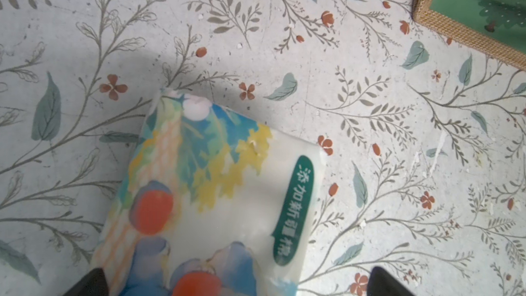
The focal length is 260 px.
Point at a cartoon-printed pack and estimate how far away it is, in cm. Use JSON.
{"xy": [207, 223], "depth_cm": 10.7}
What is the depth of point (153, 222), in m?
0.102
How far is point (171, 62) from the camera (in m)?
0.166
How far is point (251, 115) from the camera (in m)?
0.179
